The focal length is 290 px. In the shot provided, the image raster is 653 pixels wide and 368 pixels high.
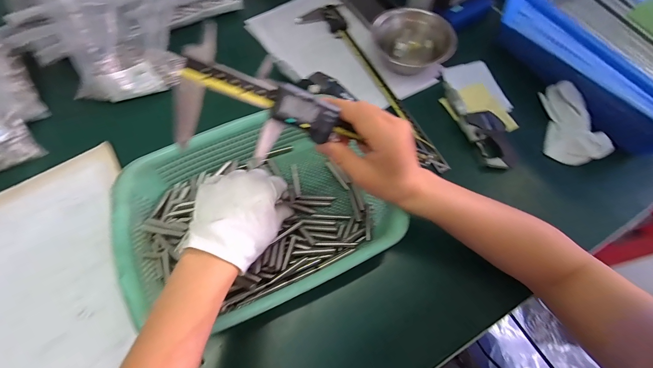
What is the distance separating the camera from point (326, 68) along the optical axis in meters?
0.490

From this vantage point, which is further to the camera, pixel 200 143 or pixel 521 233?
pixel 200 143

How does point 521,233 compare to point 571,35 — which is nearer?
point 521,233

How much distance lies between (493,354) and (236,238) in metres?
0.634

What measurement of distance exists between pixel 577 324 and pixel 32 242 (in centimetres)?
61.3

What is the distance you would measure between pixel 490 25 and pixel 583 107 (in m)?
0.188

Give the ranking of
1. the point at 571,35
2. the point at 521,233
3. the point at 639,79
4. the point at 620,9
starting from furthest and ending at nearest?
the point at 620,9
the point at 571,35
the point at 639,79
the point at 521,233

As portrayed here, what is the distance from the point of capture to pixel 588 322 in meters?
0.274

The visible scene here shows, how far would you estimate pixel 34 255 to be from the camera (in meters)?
0.349

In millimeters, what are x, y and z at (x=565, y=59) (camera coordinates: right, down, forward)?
(336, -175, 405)

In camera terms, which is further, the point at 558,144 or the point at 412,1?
the point at 412,1

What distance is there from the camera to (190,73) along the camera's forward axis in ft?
0.603

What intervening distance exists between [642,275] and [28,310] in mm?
1673

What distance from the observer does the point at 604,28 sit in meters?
0.488

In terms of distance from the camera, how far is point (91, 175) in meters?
0.402

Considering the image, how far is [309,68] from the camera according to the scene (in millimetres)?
492

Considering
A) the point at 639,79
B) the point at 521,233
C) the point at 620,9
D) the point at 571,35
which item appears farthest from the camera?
the point at 620,9

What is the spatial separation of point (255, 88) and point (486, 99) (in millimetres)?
386

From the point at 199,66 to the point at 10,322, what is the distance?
378mm

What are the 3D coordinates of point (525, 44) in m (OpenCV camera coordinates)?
(0.308, -0.215, 0.446)

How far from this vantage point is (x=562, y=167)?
1.332 feet

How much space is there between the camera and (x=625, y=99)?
0.363 metres

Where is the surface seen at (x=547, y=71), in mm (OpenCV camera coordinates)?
(338, -171, 440)
